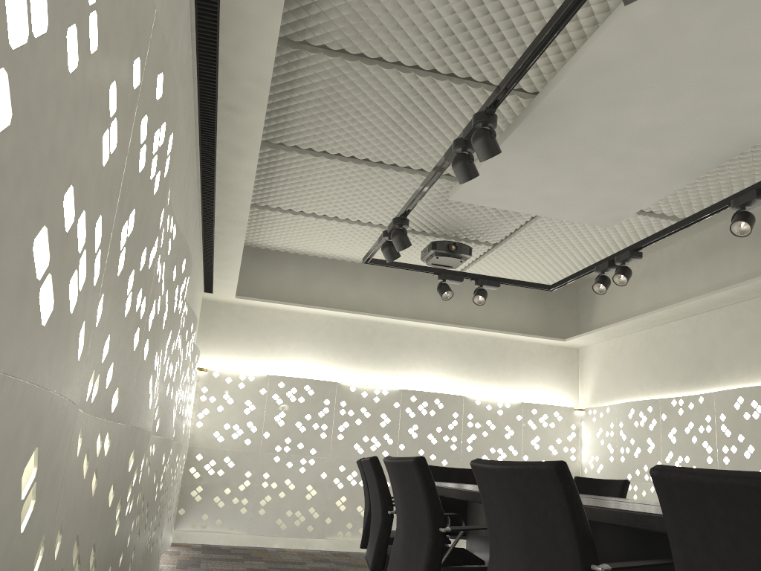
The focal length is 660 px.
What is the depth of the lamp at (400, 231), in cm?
372.6
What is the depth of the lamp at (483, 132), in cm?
259.2
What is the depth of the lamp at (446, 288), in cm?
466.4
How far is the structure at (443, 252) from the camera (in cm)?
507.7
